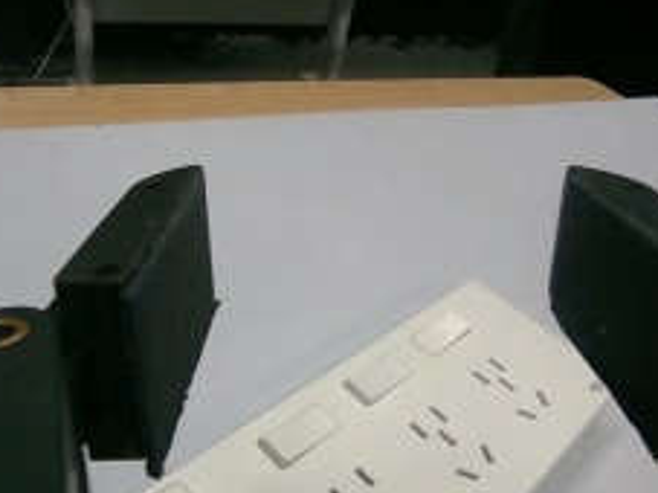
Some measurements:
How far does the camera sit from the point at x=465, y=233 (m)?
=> Roughly 0.413 m
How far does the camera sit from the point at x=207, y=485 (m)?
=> Roughly 0.208 m
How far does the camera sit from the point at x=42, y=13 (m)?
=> Roughly 1.849 m
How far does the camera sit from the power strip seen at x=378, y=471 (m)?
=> Roughly 0.225 m
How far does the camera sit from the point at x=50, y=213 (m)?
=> Roughly 0.349 m
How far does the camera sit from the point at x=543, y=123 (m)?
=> Roughly 0.603 m
